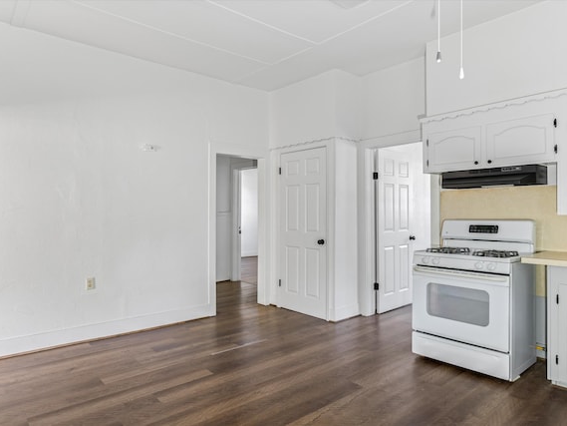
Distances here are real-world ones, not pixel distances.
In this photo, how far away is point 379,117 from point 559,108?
6.41 ft

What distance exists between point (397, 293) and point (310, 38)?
3275 mm

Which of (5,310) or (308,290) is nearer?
(5,310)

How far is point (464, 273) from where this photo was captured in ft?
9.94

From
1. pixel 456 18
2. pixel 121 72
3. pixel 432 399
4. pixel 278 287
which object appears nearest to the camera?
pixel 432 399

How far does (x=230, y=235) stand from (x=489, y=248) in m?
4.53

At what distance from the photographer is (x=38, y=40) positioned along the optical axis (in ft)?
11.6

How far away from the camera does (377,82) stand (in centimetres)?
463

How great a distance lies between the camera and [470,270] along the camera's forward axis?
9.90 feet

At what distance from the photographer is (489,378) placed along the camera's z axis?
115 inches

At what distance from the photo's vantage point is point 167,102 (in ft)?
14.3

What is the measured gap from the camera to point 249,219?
36.1 ft

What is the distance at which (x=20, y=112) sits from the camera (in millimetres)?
3439

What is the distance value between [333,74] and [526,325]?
125 inches

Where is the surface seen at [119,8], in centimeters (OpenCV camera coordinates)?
(-135, -168, 314)

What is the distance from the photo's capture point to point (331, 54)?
4.03m

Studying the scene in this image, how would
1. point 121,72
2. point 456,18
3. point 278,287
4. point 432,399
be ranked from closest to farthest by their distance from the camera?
point 432,399, point 456,18, point 121,72, point 278,287

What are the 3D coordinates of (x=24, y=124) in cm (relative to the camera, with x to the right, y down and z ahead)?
(-235, -80, 345)

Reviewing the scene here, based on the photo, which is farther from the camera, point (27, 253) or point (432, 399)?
point (27, 253)

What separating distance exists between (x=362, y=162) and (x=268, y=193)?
1336mm

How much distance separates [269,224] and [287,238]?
0.34 metres

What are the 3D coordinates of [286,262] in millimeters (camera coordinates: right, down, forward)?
(39, 658, 5051)
